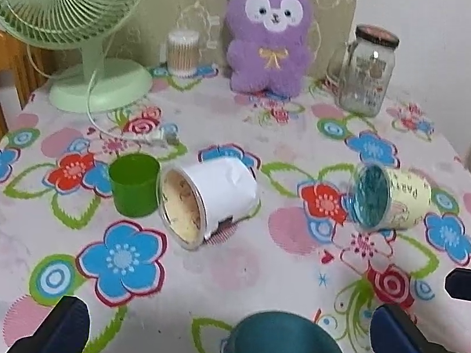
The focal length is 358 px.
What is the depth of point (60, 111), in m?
0.482
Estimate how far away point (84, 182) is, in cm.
37.9
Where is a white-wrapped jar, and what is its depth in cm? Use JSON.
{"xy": [207, 201], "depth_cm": 29.0}
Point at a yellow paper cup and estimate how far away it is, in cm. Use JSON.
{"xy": [390, 196], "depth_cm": 31.8}
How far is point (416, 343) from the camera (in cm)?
8.1
